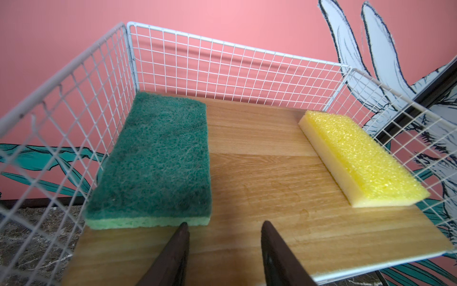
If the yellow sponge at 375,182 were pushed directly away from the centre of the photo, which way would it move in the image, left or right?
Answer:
right
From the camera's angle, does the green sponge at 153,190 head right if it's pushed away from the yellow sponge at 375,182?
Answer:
no
